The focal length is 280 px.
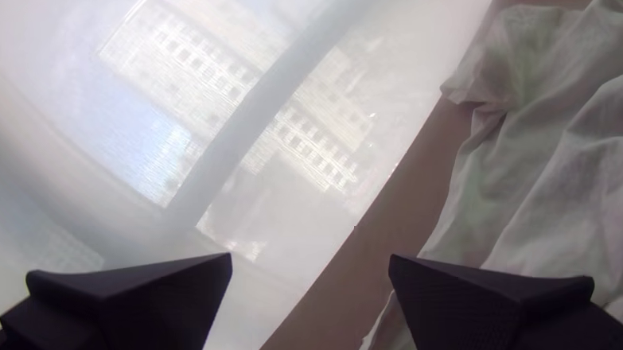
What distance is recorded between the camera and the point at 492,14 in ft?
1.171

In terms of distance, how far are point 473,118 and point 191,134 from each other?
36.6 cm

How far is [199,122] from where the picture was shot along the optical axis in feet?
1.173

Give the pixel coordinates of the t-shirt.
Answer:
(575, 170)

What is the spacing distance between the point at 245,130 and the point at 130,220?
0.225 metres

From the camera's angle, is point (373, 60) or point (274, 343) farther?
point (373, 60)

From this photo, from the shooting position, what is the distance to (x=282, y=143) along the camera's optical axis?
393 millimetres

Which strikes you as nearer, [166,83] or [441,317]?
[441,317]

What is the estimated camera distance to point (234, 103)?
1.206 ft

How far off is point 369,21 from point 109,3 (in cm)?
43.9

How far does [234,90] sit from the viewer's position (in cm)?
36.5

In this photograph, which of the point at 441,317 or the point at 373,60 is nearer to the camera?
the point at 441,317

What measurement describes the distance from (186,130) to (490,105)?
0.394 m

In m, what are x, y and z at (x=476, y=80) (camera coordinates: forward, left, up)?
(0.304, -0.219, 0.129)

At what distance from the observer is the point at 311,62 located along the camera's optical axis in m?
0.392

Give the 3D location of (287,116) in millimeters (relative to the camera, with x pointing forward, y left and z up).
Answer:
(391, 34, 85)

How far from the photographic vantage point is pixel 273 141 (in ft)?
1.277

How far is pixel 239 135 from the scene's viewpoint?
1.233 ft
